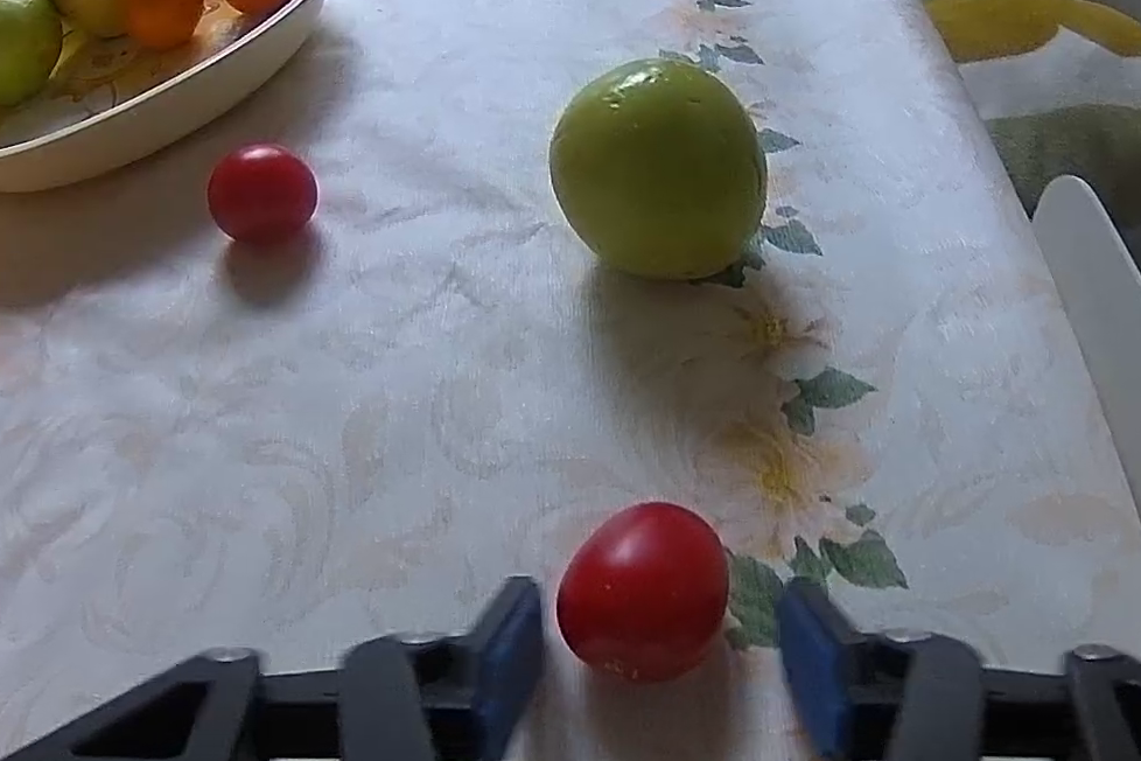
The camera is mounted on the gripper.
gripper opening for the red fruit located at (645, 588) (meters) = 0.028
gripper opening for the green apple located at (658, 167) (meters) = 0.050
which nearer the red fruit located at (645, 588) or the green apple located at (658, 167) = red fruit
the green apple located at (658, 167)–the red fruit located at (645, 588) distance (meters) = 0.096
